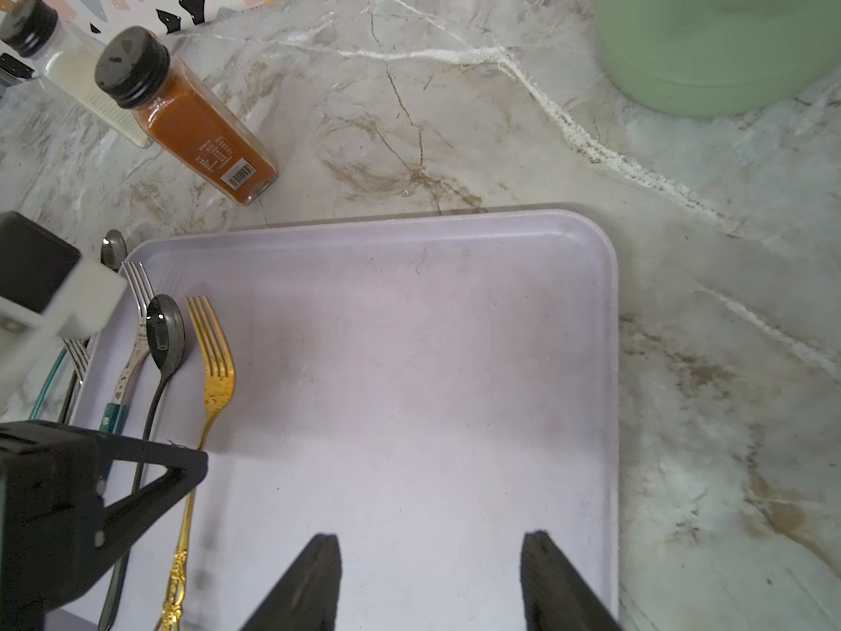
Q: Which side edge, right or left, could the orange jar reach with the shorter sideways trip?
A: left
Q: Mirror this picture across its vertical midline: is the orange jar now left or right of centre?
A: right
